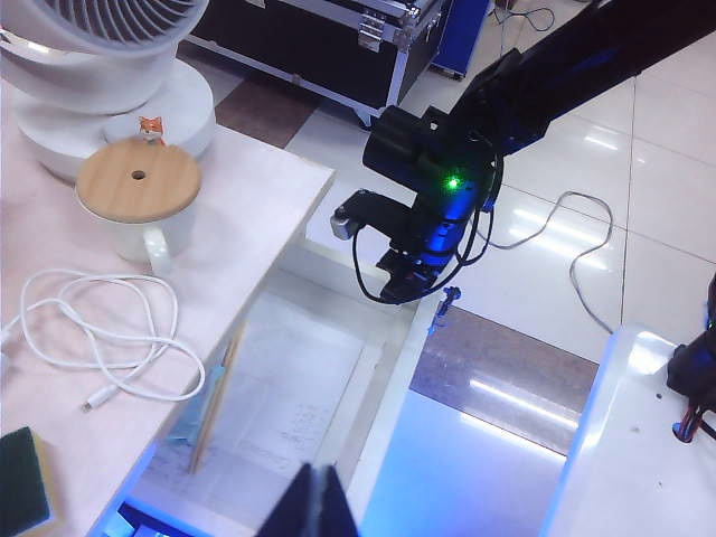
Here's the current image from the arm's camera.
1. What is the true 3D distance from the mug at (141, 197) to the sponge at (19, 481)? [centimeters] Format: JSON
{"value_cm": 23.6}
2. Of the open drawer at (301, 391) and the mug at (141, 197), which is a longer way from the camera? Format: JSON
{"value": "open drawer"}
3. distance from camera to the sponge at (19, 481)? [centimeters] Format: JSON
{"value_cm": 34.4}
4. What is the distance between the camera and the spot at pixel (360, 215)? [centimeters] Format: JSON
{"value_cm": 52.8}
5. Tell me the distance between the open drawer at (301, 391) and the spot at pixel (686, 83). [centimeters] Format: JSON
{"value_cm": 279.4}
